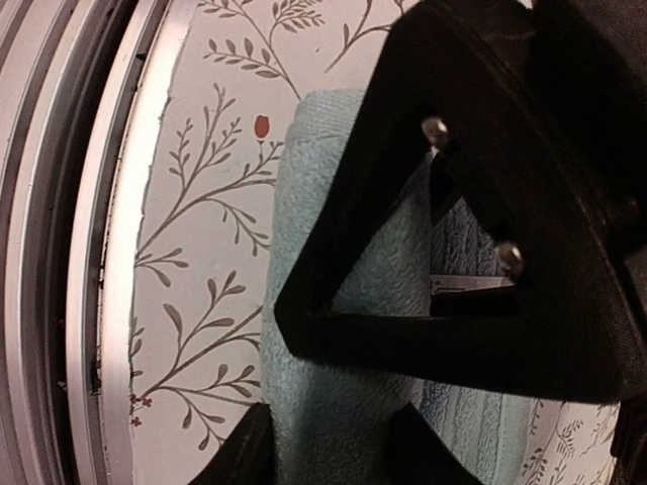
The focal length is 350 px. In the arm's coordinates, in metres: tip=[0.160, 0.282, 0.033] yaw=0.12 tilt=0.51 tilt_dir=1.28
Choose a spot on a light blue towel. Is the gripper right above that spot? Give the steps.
Light blue towel: pixel (331, 411)
Going straight down, the gripper lands at: (329, 416)
Gap right in the image ≈ -0.003 m
Gap up in the image ≈ 0.010 m
Image right, in the arm's axes = (cos(yaw), sin(yaw)) = (cos(0.12), sin(0.12)) = (0.993, 0.120)
Image up, in the arm's axes = (-sin(yaw), cos(yaw)) = (-0.120, 0.993)
Move = gap right × image right + gap up × image up = -0.003 × (0.993, 0.120) + 0.010 × (-0.120, 0.993) = (-0.004, 0.010) m
Goal = tip + move = (0.160, 0.282) + (-0.004, 0.010) = (0.156, 0.292) m
Distance to move = √((-0.004)² + 0.010²) = 0.011 m
Lined up (within 0.02 m)? 0.011 < 0.02, so yes
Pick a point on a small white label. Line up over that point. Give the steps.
Small white label: pixel (443, 283)
Going straight down, the gripper lands at: (329, 416)
Gap right in the image ≈ 0.050 m
Gap up in the image ≈ 0.035 m
Image right, in the arm's axes = (cos(yaw), sin(yaw)) = (cos(0.12), sin(0.12)) = (0.993, 0.120)
Image up, in the arm's axes = (-sin(yaw), cos(yaw)) = (-0.120, 0.993)
Move = gap right × image right + gap up × image up = 0.050 × (0.993, 0.120) + 0.035 × (-0.120, 0.993) = (0.045, 0.041) m
Goal = tip + move = (0.160, 0.282) + (0.045, 0.041) = (0.205, 0.323) m
Distance to move = √(0.045² + 0.041²) = 0.061 m
Lined up before moving (within 0.02 m)? 0.061 ≥ 0.02, so no
